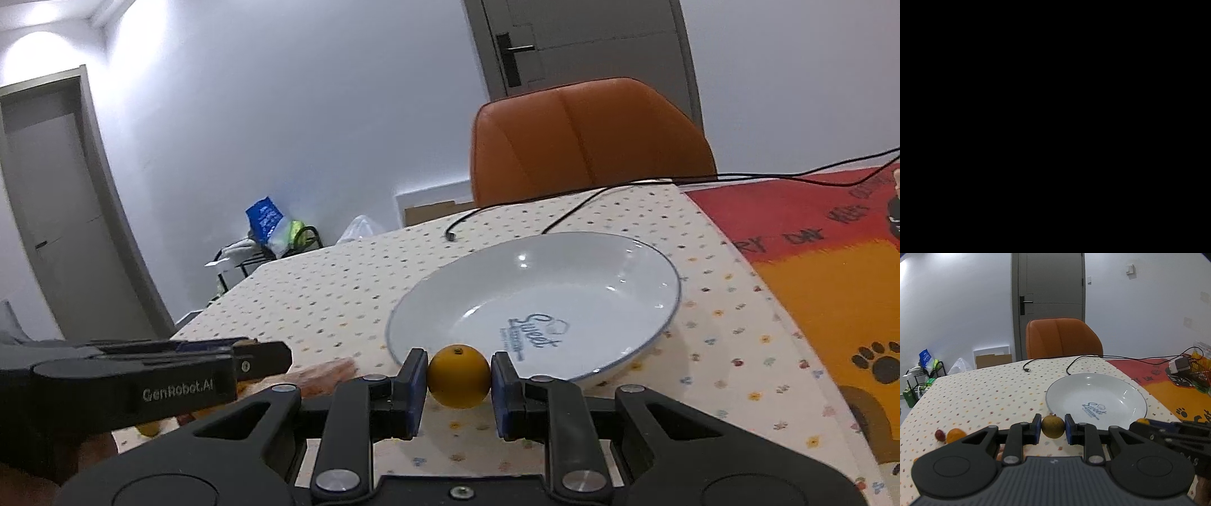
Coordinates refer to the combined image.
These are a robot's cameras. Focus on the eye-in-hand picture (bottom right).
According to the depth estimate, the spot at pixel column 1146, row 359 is 0.605 m from the camera.
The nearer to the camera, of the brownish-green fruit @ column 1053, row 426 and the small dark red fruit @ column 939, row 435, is the brownish-green fruit.
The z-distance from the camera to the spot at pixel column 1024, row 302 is 1.428 m.
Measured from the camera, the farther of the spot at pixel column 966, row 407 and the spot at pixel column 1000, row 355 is the spot at pixel column 1000, row 355.
